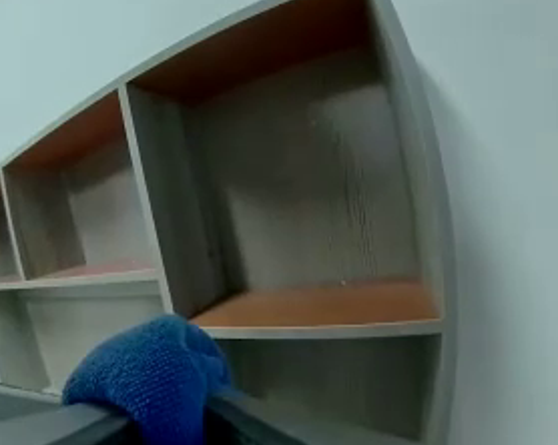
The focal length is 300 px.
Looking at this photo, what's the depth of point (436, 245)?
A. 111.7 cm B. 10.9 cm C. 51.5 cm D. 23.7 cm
D. 23.7 cm

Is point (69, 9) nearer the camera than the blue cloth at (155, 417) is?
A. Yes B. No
B. No

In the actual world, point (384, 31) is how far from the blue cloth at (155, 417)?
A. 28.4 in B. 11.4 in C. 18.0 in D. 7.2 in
B. 11.4 in

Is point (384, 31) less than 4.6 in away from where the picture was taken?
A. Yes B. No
B. No

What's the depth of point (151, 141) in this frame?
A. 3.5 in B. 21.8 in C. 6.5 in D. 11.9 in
D. 11.9 in

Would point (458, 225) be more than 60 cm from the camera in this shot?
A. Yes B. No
B. No

